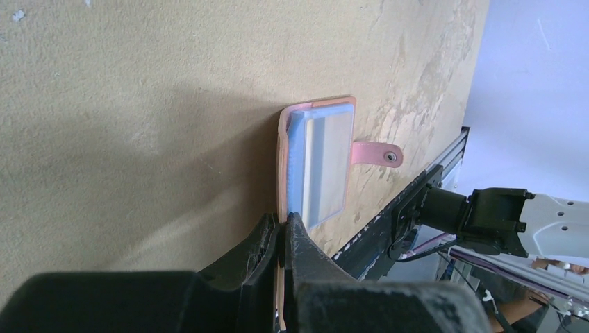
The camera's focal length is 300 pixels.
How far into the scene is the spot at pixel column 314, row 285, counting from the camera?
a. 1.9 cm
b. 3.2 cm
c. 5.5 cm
b
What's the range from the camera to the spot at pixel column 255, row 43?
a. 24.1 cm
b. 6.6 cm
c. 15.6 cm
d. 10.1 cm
c
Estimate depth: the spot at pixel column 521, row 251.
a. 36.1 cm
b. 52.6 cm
a
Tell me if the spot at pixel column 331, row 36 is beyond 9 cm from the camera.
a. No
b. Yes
b
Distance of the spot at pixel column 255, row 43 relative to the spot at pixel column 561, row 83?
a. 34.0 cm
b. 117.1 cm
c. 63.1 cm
c
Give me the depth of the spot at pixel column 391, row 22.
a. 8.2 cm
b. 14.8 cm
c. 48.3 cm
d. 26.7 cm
d
